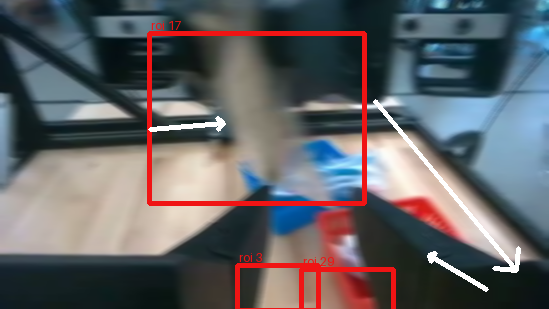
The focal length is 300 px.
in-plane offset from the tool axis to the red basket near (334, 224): 44 millimeters right and 157 millimeters down.
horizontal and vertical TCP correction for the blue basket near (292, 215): 6 millimeters left and 156 millimeters down.
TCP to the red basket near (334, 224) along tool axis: 204 millimeters.
